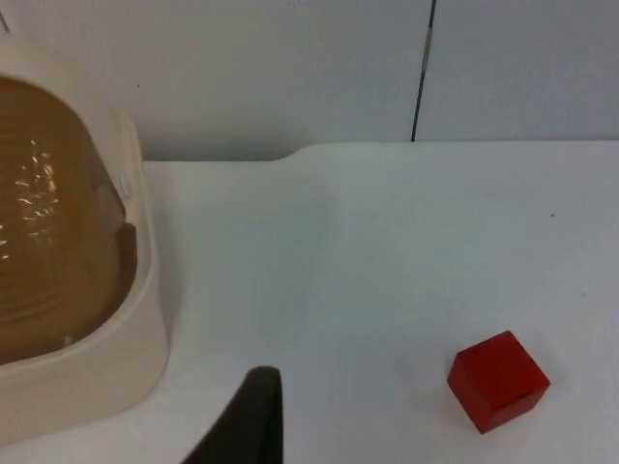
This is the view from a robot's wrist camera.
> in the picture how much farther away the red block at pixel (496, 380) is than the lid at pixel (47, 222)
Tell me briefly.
8.2cm farther.
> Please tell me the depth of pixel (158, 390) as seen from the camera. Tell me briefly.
Maybe 49.4cm.
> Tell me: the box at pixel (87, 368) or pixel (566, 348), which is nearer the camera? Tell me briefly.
The box at pixel (87, 368) is closer.
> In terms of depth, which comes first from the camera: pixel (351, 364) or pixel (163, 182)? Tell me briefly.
Looks like pixel (351, 364).
